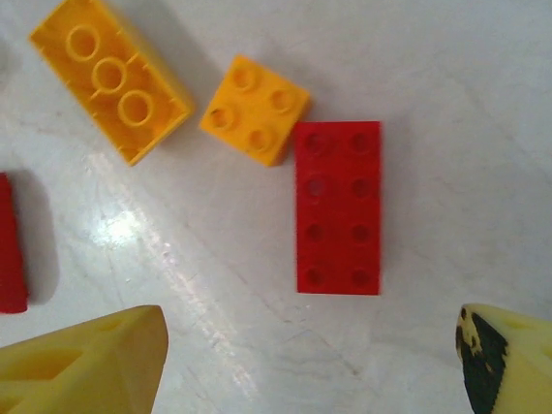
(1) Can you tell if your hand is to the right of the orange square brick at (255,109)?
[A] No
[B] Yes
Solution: [B]
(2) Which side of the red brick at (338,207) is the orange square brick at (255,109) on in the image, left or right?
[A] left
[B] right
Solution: [A]
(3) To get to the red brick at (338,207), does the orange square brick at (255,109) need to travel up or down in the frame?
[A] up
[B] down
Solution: [B]
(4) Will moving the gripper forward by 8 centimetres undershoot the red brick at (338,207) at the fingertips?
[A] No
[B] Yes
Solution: [A]
